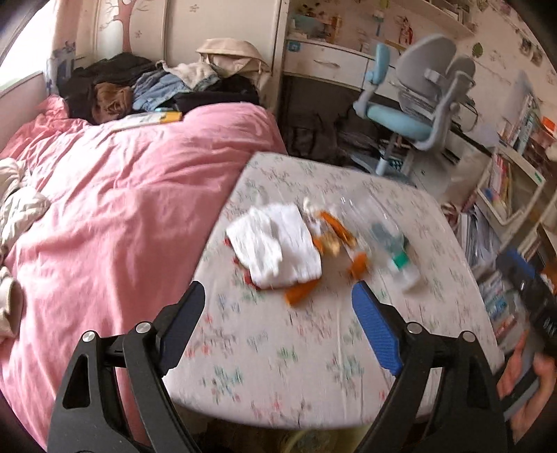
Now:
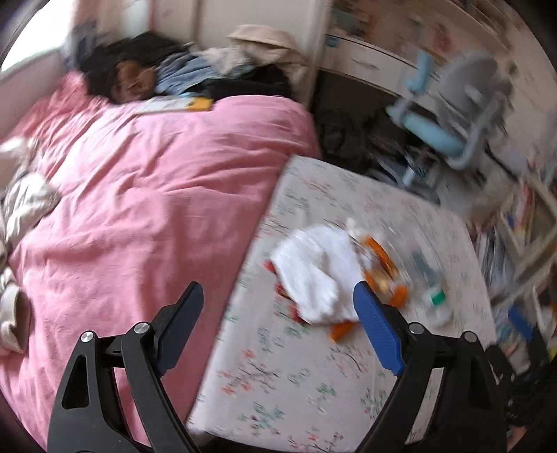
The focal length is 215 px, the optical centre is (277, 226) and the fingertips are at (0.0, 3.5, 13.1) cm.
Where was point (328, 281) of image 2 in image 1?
[274, 245]
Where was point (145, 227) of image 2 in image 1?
[120, 215]
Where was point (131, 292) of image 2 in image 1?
[107, 268]
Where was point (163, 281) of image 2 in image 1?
[133, 256]
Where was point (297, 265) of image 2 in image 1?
[248, 235]
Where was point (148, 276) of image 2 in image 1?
[121, 253]
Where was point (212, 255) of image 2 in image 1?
[176, 235]
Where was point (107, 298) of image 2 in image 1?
[88, 276]
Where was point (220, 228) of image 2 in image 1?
[183, 213]
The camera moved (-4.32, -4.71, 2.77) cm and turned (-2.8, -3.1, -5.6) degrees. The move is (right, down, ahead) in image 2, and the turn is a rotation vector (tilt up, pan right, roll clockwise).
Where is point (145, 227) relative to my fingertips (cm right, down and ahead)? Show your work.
Match in image 1: (120, 215)
Lens distortion: too large to triangulate
Estimated depth ≈ 21.2 cm
Right of the camera ≈ -15.0 cm
Down from the camera ≈ 0.0 cm
Offset = (right, down, depth) − fingertips = (-15.0, 0.0, 21.2) − (0.0, 3.5, 13.1) = (-15.0, -3.5, 8.1) cm
Between the fingers? no
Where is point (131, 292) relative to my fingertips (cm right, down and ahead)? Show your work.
Match in image 1: (107, 268)
Lens distortion: too large to triangulate
Estimated depth ≈ 17.4 cm
Right of the camera ≈ -14.8 cm
Down from the camera ≈ 6.6 cm
Offset = (right, down, depth) − fingertips = (-14.8, 6.6, 17.4) − (0.0, 3.5, 13.1) = (-14.8, 3.1, 4.3) cm
Between the fingers? no
